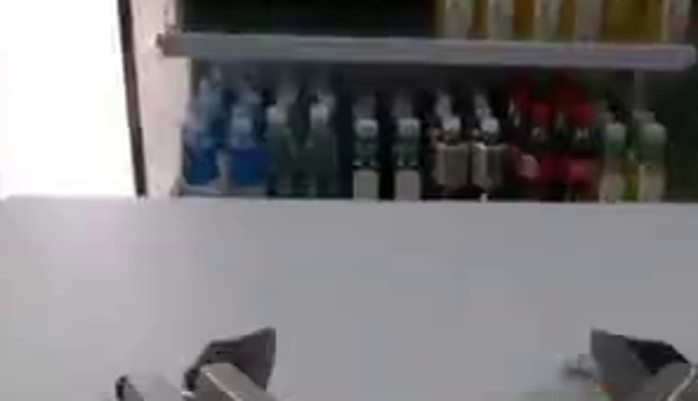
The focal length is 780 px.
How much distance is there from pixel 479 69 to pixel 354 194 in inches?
15.12

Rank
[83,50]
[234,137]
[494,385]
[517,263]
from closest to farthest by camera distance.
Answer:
[494,385], [517,263], [234,137], [83,50]

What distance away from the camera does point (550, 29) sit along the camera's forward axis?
127.2 cm

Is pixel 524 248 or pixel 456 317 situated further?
pixel 524 248

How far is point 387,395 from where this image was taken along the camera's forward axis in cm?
36.8

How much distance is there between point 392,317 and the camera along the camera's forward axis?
424 mm

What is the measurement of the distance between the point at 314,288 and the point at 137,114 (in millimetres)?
876

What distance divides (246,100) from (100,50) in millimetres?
727

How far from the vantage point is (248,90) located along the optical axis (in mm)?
1473

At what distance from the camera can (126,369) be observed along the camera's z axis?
1.261 feet

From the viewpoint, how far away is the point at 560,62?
4.126 feet

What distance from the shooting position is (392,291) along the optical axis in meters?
0.448

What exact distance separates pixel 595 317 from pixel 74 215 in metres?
0.340

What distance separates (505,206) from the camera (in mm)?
546

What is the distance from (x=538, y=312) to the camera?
1.406ft

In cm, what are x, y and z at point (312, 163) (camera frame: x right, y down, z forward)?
(-6.1, -6.5, 136.7)

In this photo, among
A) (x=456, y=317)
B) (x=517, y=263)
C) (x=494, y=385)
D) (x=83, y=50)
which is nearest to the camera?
(x=494, y=385)

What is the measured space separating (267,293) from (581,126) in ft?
3.294

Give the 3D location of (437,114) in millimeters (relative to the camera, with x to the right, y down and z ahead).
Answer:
(161, -155, 1390)

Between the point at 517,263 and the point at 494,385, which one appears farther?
the point at 517,263

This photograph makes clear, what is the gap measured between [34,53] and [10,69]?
0.079 metres

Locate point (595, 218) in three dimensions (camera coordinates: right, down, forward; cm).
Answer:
(17.1, 1.2, 53.2)

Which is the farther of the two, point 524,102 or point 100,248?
point 524,102
